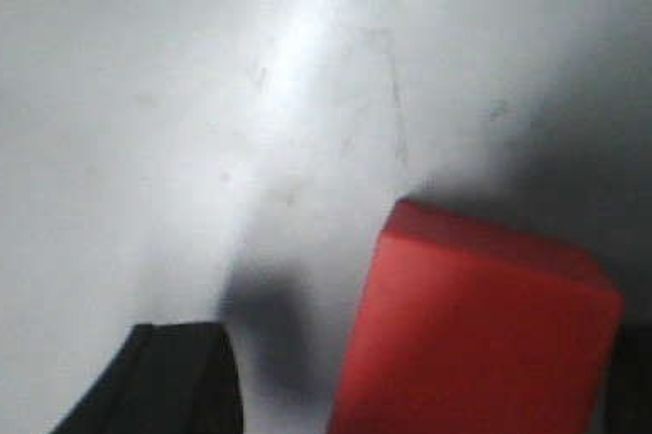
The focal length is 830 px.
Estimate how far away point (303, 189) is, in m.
0.142
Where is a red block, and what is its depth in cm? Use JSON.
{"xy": [478, 367], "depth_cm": 11.1}
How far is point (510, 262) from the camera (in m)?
0.113
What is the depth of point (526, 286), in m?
0.110
